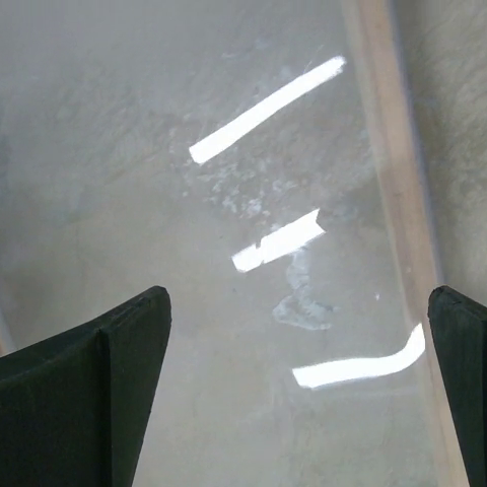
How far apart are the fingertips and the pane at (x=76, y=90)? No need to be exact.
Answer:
19 centimeters
